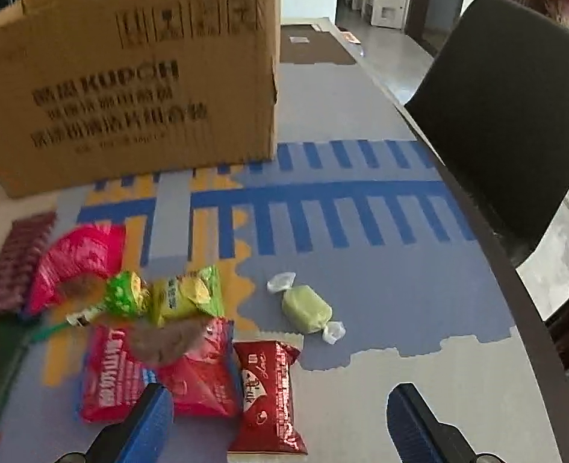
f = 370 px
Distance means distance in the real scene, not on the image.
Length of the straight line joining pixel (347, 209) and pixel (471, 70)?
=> Roughly 57.2 cm.
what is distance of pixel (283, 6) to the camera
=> That's 123.5 cm.
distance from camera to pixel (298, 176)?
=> Somewhere near 27.6 cm.
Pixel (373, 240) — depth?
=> 23.5 cm.
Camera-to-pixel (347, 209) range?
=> It's roughly 25.3 cm from the lens.
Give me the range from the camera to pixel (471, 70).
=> The depth is 61.3 cm.
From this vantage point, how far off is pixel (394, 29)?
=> I'd estimate 315.8 cm.
